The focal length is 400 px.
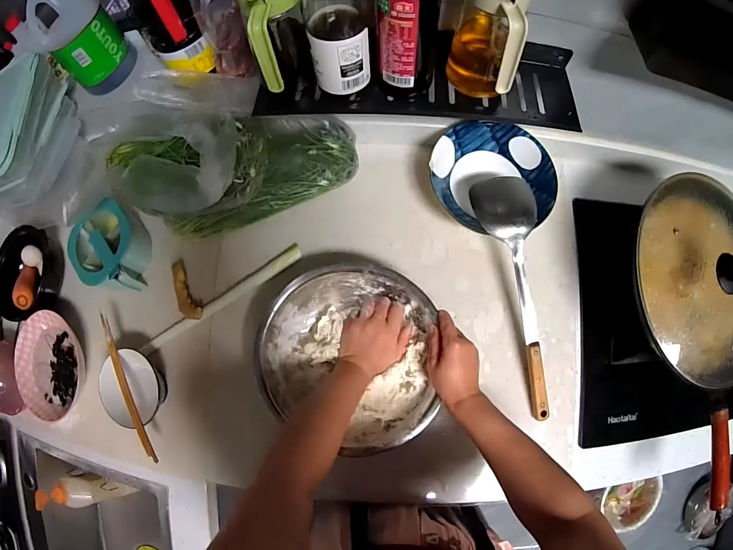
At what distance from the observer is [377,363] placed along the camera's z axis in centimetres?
55.3

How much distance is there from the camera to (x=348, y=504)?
573 millimetres

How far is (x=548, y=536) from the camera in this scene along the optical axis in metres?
0.33

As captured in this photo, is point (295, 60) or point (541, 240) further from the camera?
point (541, 240)

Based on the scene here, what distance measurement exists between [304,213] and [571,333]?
48.2 centimetres

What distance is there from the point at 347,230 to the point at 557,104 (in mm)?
373

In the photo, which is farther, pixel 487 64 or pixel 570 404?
pixel 570 404

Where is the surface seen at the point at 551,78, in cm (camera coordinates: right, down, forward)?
(24.1, -25.8, 44.4)

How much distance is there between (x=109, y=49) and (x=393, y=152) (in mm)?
533

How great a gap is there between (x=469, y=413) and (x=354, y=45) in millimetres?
441

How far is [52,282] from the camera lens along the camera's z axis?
0.60 meters

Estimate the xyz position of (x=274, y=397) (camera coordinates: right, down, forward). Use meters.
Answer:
(-0.129, 0.171, 0.536)

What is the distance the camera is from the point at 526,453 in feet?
1.31

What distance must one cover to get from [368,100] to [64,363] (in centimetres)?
68.5

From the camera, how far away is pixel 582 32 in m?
0.39

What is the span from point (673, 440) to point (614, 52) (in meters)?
0.67

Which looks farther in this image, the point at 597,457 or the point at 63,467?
the point at 63,467

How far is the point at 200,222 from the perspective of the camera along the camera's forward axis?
627 mm

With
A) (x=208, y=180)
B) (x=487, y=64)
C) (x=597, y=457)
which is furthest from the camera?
(x=597, y=457)

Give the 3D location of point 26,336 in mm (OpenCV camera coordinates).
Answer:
(-666, 124, 571)

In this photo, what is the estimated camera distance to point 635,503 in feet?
3.36

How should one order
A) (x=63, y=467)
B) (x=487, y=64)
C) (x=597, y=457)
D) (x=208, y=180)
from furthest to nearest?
(x=63, y=467), (x=597, y=457), (x=208, y=180), (x=487, y=64)

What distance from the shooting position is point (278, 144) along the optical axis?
0.61 m
